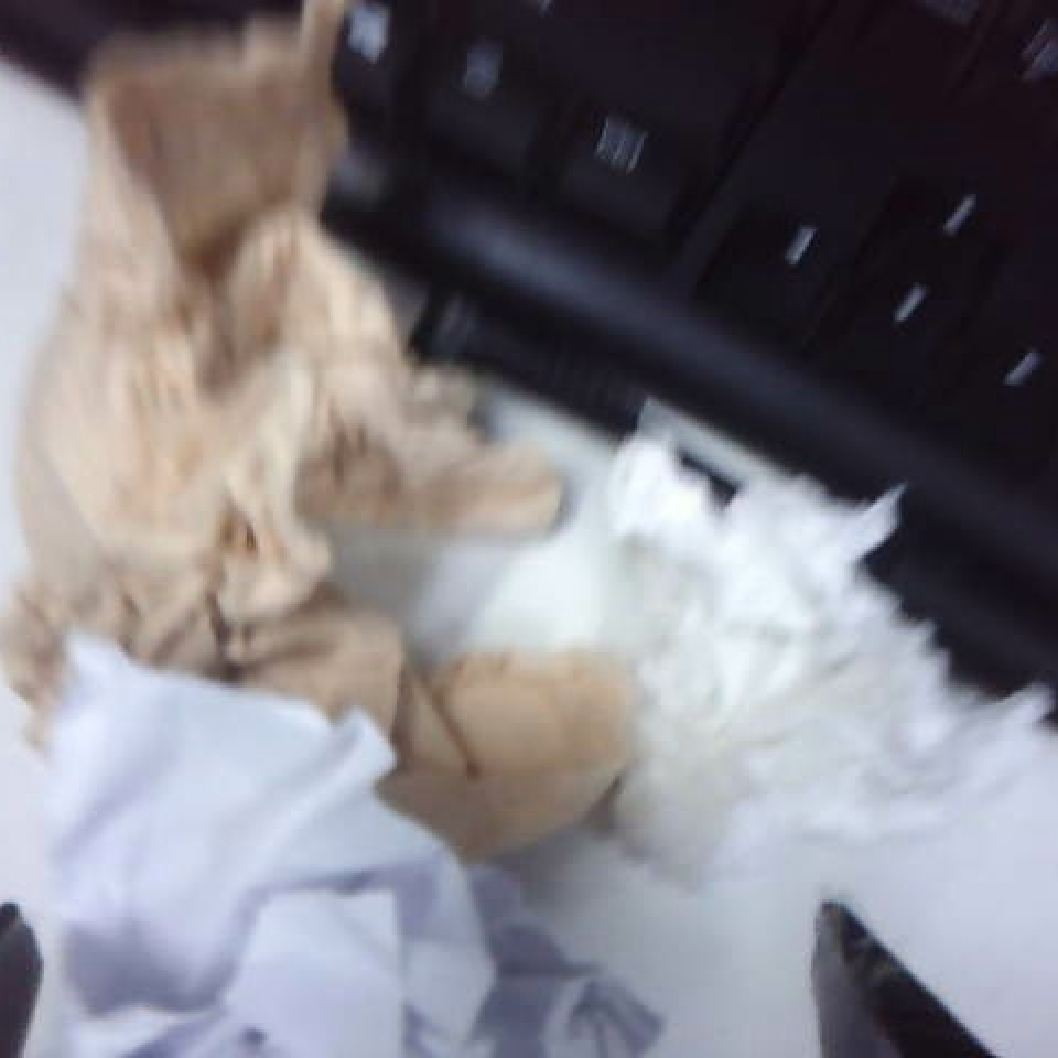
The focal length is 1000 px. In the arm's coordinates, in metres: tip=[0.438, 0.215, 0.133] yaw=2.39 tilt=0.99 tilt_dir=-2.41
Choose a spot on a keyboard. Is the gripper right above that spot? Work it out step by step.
Keyboard: pixel (856, 245)
Going straight down, the gripper lands at: (421, 915)
Gap right in the image ≈ 0.062 m
Gap up in the image ≈ 0.100 m
Image right, in the arm's axes = (cos(yaw), sin(yaw)) = (cos(2.39), sin(2.39)) = (-0.731, 0.683)
Image up, in the arm's axes = (-sin(yaw), cos(yaw)) = (-0.683, -0.731)
Move = gap right × image right + gap up × image up = 0.062 × (-0.731, 0.683) + 0.100 × (-0.683, -0.731) = (-0.114, -0.031) m
New position = tip + move = (0.438, 0.215) + (-0.114, -0.031) = (0.324, 0.184) m
Distance to move = √((-0.114)² + (-0.031)²) = 0.118 m
Lined up (within 0.02 m)? 0.118 ≥ 0.02, so no
